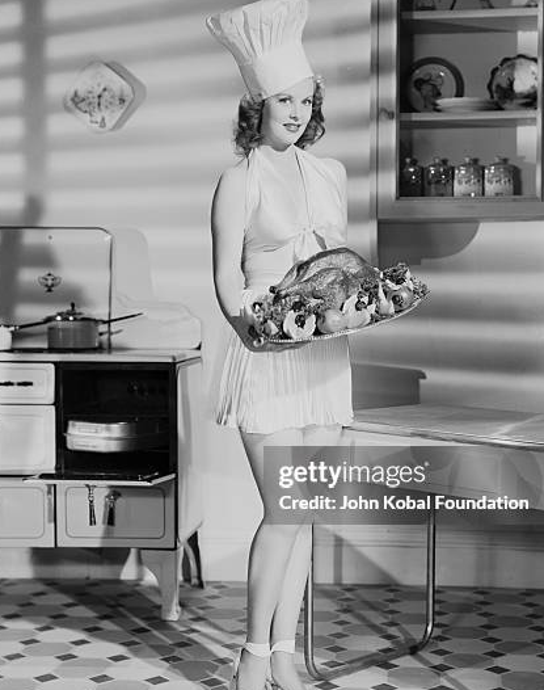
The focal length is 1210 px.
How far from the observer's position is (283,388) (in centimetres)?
304

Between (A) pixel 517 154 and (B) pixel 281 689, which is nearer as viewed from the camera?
(B) pixel 281 689

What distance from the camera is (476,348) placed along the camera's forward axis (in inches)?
172

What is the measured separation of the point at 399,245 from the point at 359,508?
0.99 m

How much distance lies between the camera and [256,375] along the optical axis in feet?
9.93

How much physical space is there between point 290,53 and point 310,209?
387 millimetres

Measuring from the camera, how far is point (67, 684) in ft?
11.1

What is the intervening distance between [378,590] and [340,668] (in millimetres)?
903

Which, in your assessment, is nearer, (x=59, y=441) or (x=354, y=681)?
(x=354, y=681)

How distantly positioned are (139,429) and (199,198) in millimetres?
949

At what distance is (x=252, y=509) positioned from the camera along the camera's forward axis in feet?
14.8

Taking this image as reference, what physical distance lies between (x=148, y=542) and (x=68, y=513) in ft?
0.95

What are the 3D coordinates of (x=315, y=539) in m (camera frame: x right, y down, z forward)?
(0.16, 0.72, 4.45)

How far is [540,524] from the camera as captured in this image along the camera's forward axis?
440 cm

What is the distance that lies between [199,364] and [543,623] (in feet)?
4.90

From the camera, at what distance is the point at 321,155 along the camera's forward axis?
4.39 meters

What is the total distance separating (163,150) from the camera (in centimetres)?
449

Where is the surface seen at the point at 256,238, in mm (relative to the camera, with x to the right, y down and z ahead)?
(-40, -269, 3052)

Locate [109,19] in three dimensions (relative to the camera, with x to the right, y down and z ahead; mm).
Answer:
(-601, -1204, 4485)

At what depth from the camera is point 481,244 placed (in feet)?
14.3
